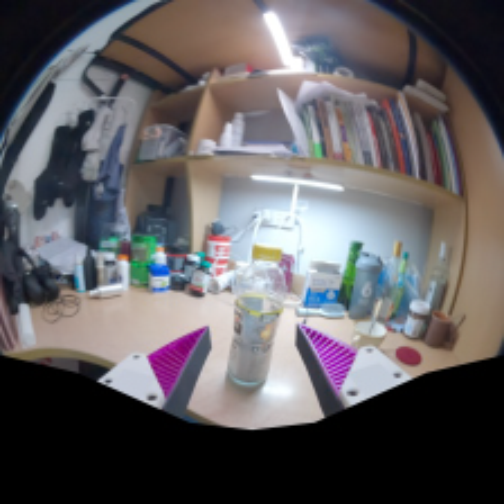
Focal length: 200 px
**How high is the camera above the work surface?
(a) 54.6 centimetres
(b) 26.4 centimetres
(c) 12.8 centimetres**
b

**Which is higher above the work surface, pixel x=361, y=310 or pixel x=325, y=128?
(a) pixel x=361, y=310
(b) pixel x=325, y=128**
b

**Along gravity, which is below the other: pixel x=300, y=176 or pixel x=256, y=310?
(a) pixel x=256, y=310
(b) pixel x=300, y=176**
a

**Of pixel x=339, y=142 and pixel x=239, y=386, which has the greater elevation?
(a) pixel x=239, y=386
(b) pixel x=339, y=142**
b

